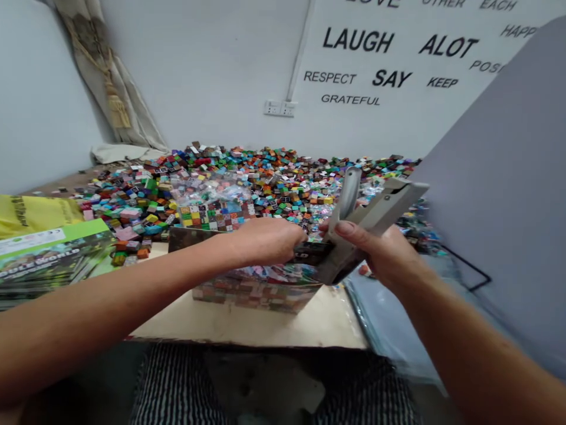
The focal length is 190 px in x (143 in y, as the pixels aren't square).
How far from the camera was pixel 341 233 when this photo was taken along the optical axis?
194mm

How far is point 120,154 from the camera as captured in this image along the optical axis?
2.994 ft

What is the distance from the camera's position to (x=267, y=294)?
0.31 meters

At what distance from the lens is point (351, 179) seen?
0.25 meters

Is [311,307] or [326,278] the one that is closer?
[326,278]

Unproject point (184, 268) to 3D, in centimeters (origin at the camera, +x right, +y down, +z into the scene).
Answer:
(-7.7, 5.8, 13.4)

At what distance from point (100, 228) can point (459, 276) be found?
851 millimetres

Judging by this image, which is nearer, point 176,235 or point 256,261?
point 256,261

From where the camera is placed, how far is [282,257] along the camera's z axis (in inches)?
7.81

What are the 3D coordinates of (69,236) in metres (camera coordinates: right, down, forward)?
(-0.433, 0.066, 0.305)

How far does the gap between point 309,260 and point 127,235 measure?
43.6 cm

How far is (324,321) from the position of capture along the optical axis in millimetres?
367

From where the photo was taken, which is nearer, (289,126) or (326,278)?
(326,278)

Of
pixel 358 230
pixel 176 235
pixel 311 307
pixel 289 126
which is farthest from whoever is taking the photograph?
pixel 289 126

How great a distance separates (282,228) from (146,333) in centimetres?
32.9

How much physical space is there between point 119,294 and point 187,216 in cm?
33.7

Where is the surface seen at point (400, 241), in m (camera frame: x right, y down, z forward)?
(0.114, 0.038, 0.212)

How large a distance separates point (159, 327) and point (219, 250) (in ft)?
0.95

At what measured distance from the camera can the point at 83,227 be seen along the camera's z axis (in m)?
0.34

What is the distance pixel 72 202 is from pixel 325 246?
2.210 feet

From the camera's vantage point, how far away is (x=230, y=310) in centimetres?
33.2

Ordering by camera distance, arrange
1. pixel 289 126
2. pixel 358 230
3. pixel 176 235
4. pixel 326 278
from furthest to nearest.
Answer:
pixel 289 126, pixel 326 278, pixel 176 235, pixel 358 230

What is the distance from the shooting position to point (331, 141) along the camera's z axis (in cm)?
125.8
